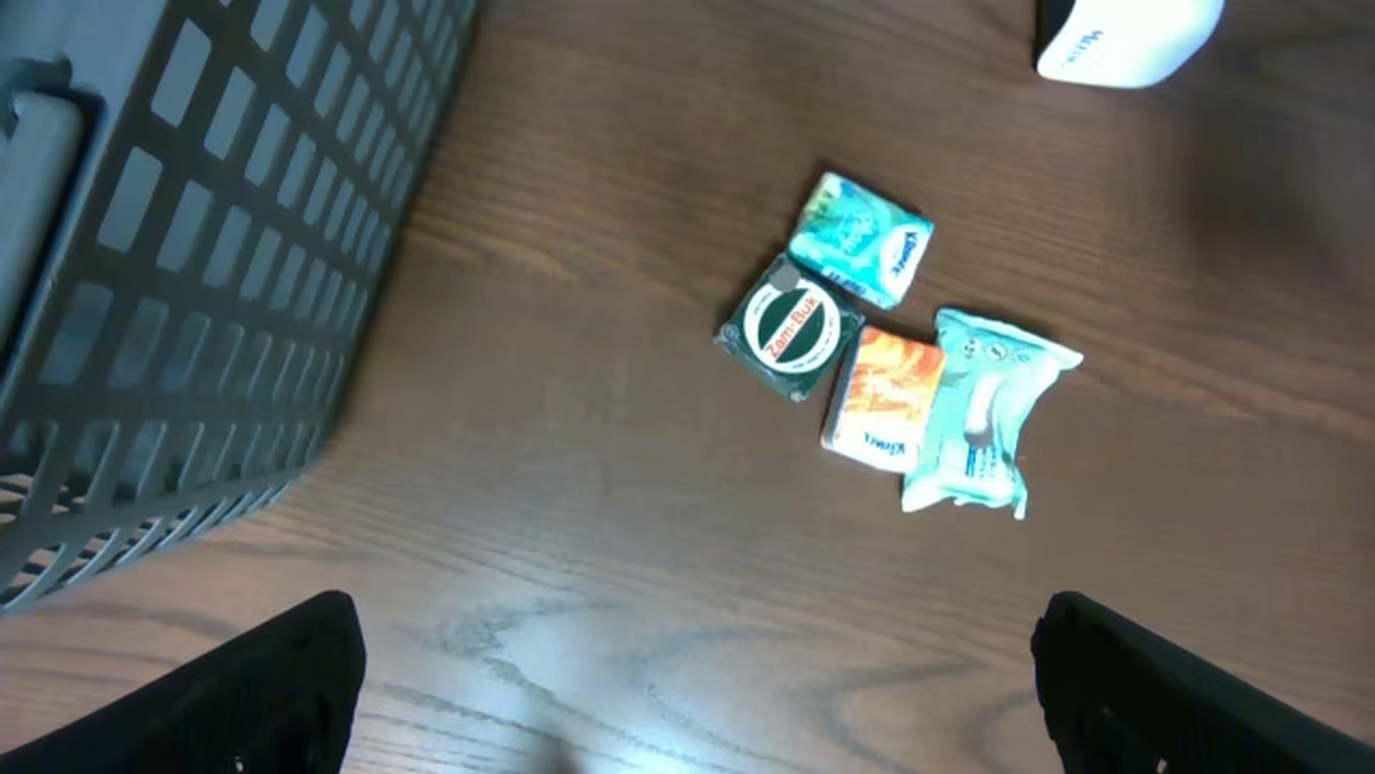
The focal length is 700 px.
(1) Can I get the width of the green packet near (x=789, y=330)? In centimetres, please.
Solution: 6.2 centimetres
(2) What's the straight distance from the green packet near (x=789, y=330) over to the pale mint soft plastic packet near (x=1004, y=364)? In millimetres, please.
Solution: 125 millimetres
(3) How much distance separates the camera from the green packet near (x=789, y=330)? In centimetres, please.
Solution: 40.2 centimetres
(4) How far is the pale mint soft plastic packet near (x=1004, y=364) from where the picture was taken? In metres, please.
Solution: 0.400 metres
